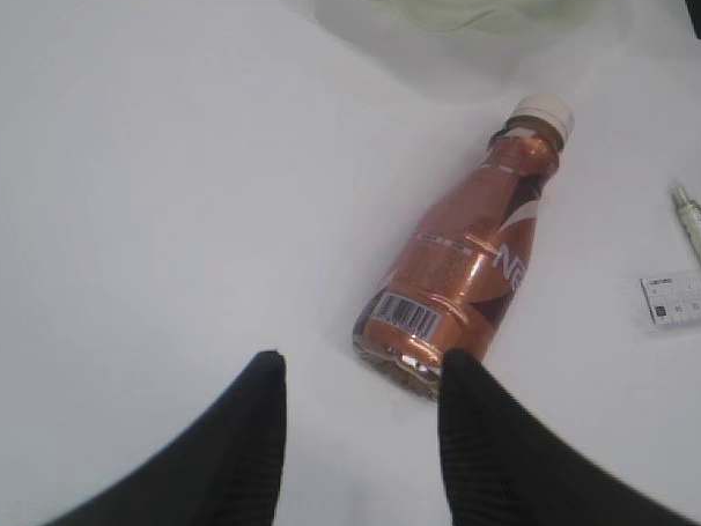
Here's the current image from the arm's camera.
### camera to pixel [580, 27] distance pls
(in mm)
I'd say 359 mm.

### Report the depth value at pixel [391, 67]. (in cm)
The camera is 33.9 cm from pixel [391, 67].

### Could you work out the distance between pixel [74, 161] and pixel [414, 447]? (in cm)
I'd say 22.9 cm.

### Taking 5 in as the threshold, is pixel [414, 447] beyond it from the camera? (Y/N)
Y

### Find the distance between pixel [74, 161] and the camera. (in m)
Depth: 0.304 m.

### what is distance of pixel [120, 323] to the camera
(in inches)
Close to 11.1 in.

